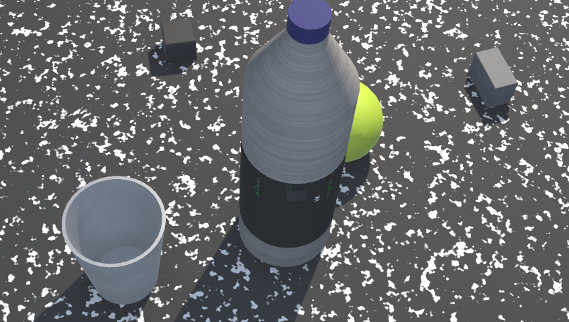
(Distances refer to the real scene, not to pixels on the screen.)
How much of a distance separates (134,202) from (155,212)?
2.6cm

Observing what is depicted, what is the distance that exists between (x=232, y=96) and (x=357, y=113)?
0.156 m

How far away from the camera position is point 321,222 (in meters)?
0.818

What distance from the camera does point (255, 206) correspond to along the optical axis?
796 millimetres

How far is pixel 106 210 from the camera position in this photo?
0.819 meters

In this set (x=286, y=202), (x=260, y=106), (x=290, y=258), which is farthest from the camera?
(x=290, y=258)

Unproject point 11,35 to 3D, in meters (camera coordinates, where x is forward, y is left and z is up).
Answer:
(0.997, 0.293, 0.134)

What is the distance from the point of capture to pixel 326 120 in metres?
0.675

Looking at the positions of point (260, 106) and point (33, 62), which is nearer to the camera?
point (260, 106)

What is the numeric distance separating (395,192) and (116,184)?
0.284 meters

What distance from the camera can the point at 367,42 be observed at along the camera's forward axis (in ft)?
3.344

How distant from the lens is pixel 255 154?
0.729 metres

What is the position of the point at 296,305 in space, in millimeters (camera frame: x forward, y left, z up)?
(852, -11, -133)

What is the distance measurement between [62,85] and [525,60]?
499 mm

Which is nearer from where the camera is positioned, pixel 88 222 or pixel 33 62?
pixel 88 222

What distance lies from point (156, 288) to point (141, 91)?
0.733ft

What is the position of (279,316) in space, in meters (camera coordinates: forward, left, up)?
(0.846, 0.005, -0.141)

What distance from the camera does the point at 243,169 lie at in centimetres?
77.8

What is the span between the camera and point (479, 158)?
37.31 inches

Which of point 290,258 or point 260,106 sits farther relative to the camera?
point 290,258

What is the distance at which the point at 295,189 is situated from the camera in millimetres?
747

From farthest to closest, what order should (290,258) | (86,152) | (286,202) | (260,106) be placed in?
(86,152) → (290,258) → (286,202) → (260,106)

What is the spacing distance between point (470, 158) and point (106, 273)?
395 millimetres
